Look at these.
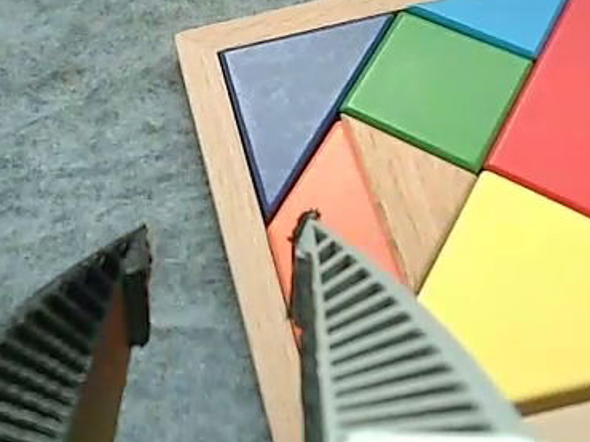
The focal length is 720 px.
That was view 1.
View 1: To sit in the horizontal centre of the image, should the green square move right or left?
Left

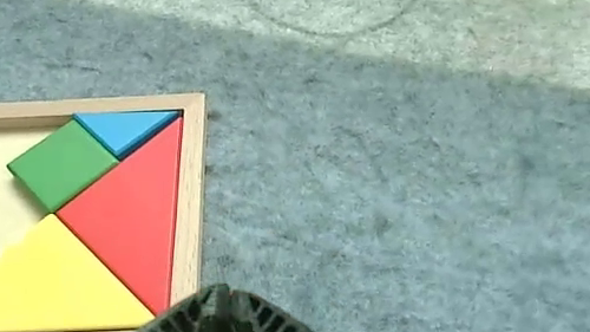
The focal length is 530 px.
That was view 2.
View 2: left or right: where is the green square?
Left

